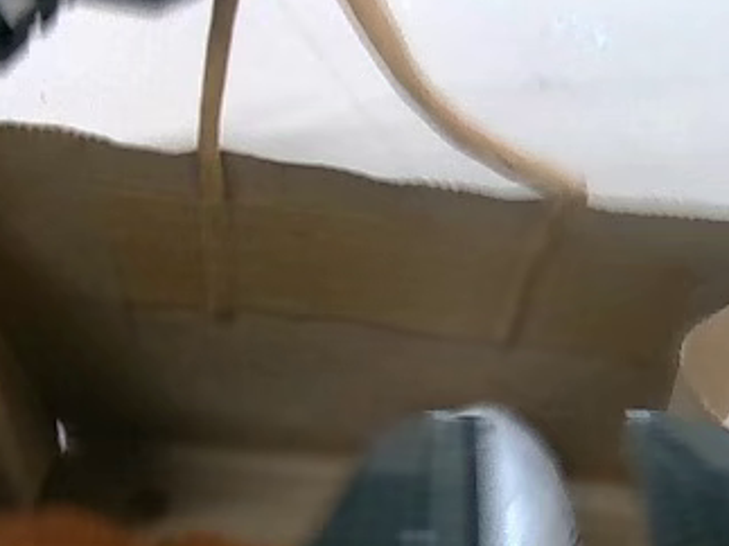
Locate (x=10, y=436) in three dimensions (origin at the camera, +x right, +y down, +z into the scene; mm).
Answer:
(-93, 44, 243)

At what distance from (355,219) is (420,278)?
0.081ft

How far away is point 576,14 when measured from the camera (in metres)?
0.553

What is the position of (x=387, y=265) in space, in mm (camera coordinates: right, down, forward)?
(6, -2, 229)

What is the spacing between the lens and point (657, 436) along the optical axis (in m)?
0.082

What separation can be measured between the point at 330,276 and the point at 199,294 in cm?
3.5

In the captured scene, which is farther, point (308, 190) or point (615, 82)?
point (615, 82)

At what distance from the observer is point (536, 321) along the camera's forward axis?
0.780 ft

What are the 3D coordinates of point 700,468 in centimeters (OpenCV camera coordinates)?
(2.9, 1.7, 7.4)

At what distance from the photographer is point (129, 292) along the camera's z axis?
9.45 inches

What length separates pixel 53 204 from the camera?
0.720 ft

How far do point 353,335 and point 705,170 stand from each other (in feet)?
0.877

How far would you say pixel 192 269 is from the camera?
23.4 centimetres

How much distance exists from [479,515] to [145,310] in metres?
0.185

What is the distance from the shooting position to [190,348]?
254 mm

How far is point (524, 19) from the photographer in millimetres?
542

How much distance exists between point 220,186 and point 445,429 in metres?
0.142

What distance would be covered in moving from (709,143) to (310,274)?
0.998ft

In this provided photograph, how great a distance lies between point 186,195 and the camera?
0.714ft
